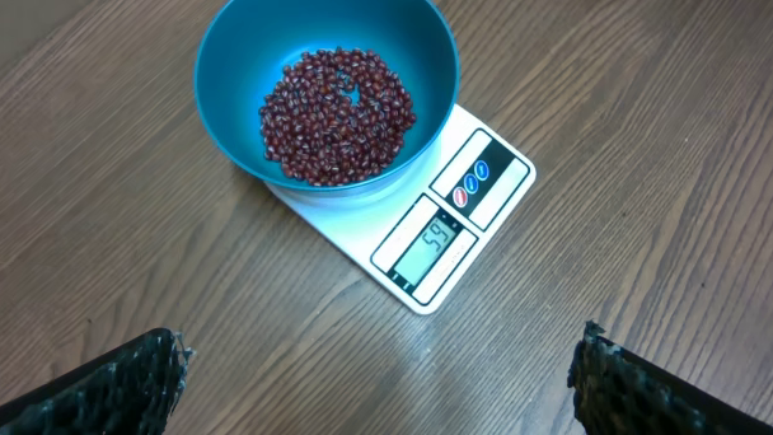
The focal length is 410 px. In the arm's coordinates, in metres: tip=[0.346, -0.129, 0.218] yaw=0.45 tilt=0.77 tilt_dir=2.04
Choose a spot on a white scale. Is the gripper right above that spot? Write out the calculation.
White scale: at (412, 224)
Going straight down, the gripper lands at: (385, 345)
Gap right in the image ≈ 0.020 m
Gap up in the image ≈ 0.087 m
Image right, in the arm's axes = (cos(yaw), sin(yaw)) = (cos(0.45), sin(0.45)) = (0.900, 0.435)
Image up, in the arm's axes = (-sin(yaw), cos(yaw)) = (-0.435, 0.900)
Move = gap right × image right + gap up × image up = 0.020 × (0.900, 0.435) + 0.087 × (-0.435, 0.900) = (-0.020, 0.087) m
Target = tip + move = (0.346, -0.129) + (-0.020, 0.087) = (0.326, -0.042) m
Length of the move = √((-0.020)² + 0.087²) = 0.089 m
Lined up (within 0.02 m)? 0.089 ≥ 0.02, so no
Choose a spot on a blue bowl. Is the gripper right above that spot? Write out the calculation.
Blue bowl: at (294, 15)
Going straight down, the gripper lands at: (385, 345)
Gap right in the image ≈ -0.068 m
Gap up in the image ≈ 0.232 m
Image right, in the arm's axes = (cos(yaw), sin(yaw)) = (cos(0.45), sin(0.45)) = (0.900, 0.435)
Image up, in the arm's axes = (-sin(yaw), cos(yaw)) = (-0.435, 0.900)
Move = gap right × image right + gap up × image up = -0.068 × (0.900, 0.435) + 0.232 × (-0.435, 0.900) = (-0.162, 0.179) m
Target = tip + move = (0.346, -0.129) + (-0.162, 0.179) = (0.184, 0.050) m
Length of the move = √((-0.162)² + 0.179²) = 0.241 m
Lined up (within 0.02 m)? 0.241 ≥ 0.02, so no
